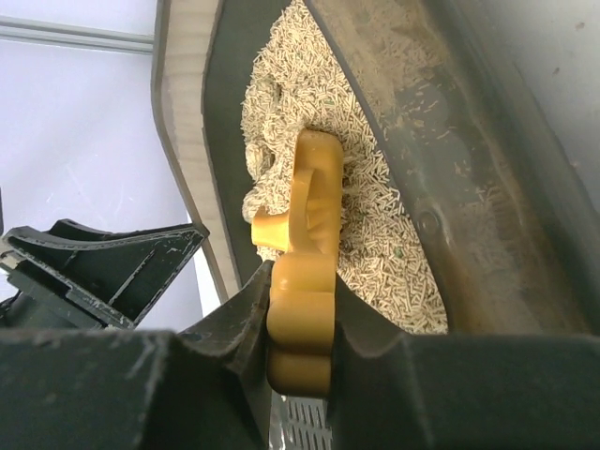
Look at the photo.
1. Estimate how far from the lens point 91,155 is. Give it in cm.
It's about 73.6cm away.
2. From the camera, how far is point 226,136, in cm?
34.9cm from the camera.
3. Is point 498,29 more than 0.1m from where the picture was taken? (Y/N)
Y
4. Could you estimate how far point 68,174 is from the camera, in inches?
Roughly 27.9in from the viewpoint.
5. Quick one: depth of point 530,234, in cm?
Depth: 9.4cm.
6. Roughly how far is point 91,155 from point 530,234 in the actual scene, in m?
Best guess: 0.819m.
